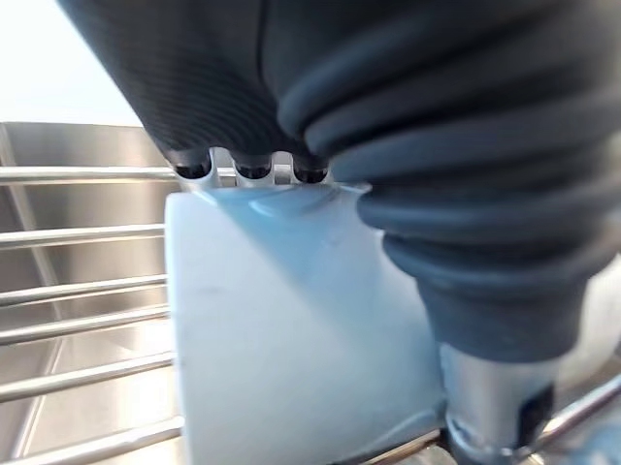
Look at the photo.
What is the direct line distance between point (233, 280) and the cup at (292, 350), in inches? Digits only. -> 0.9
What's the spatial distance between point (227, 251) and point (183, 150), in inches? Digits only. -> 1.4
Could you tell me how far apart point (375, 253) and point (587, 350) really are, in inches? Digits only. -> 3.5
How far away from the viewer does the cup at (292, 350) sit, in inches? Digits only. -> 2.7
